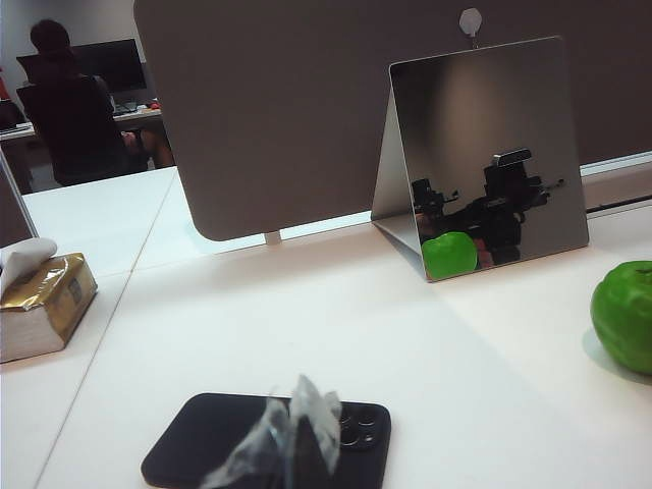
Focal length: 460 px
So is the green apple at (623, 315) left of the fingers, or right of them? right
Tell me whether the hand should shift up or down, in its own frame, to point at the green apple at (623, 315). down
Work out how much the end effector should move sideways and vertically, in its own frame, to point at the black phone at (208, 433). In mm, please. left 82 millimetres / down 198 millimetres
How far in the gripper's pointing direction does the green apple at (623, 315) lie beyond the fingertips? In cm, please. 19.1 centimetres
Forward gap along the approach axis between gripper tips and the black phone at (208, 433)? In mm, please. 159 millimetres
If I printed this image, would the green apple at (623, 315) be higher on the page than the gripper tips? yes
